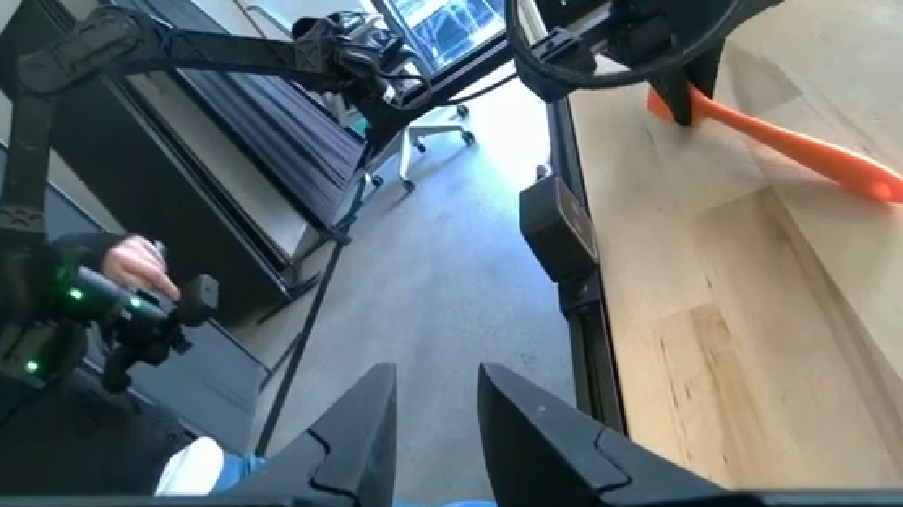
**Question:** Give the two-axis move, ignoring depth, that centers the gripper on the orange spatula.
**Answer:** Right: 0.206 m / up: 0.021 m

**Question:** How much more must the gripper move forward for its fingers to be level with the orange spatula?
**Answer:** About 0.146 m

